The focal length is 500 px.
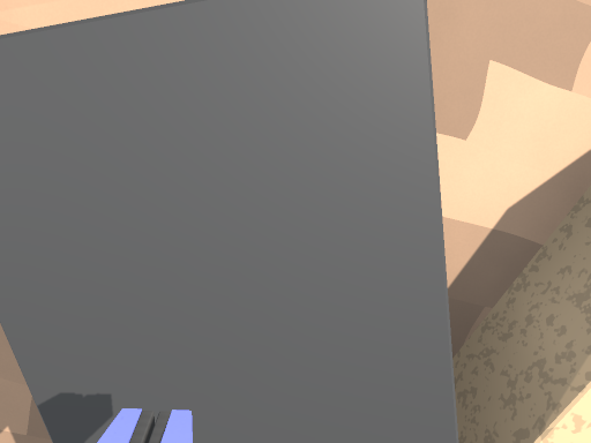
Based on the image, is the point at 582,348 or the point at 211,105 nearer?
the point at 211,105

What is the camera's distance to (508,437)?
0.514ft

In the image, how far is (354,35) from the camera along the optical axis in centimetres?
10.0

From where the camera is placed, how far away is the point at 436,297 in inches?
4.74

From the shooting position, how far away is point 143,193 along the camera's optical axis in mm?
111

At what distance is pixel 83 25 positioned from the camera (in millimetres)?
98

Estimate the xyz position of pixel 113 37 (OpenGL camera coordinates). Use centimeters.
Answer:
(-3.6, 3.7, -9.9)

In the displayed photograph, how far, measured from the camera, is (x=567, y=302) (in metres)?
0.161

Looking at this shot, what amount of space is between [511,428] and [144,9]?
0.156m

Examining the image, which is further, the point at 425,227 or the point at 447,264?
the point at 447,264

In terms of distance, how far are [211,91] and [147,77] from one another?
0.013 metres

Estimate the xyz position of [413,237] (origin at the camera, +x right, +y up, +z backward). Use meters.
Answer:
(0.027, -0.004, -0.115)

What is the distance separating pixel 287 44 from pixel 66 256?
0.069 meters

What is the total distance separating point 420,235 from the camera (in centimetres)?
11.5

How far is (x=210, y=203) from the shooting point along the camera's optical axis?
0.112 meters

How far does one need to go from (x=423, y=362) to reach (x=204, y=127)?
0.079m

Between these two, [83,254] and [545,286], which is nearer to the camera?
[83,254]

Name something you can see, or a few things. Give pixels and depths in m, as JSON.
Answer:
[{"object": "box", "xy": [229, 222], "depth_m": 0.113}]
